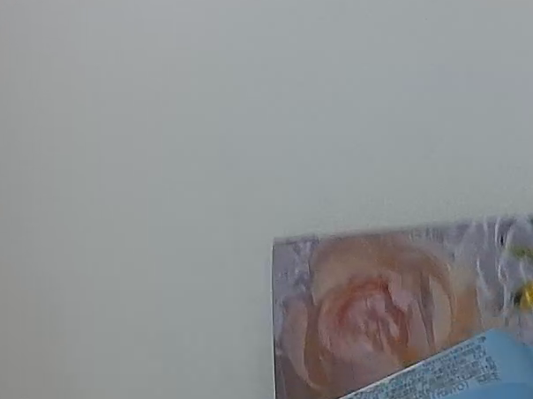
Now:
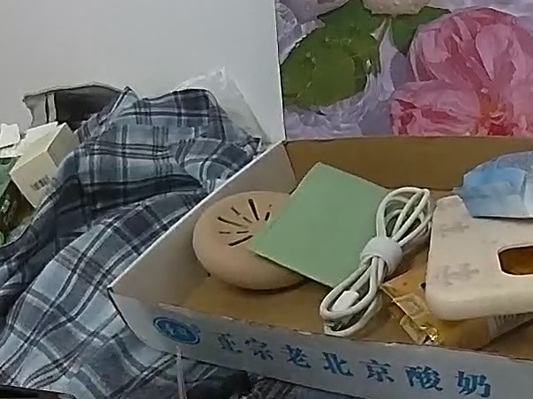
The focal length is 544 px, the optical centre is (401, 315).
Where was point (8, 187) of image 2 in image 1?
out of view
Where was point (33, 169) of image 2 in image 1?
out of view
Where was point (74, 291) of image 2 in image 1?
out of view
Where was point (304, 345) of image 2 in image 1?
out of view
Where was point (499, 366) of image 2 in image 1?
out of view
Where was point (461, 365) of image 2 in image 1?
out of view
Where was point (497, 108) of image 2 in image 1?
out of view
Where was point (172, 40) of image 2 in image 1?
out of view
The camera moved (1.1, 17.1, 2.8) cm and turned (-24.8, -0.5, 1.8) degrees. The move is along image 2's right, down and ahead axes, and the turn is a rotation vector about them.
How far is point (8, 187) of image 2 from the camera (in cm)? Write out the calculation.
Same point in image 1: out of view, so can't triangulate
Estimated depth ≈ 42.8 cm
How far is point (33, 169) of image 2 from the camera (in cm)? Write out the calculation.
Same point in image 1: out of view, so can't triangulate
Estimated depth ≈ 42.8 cm
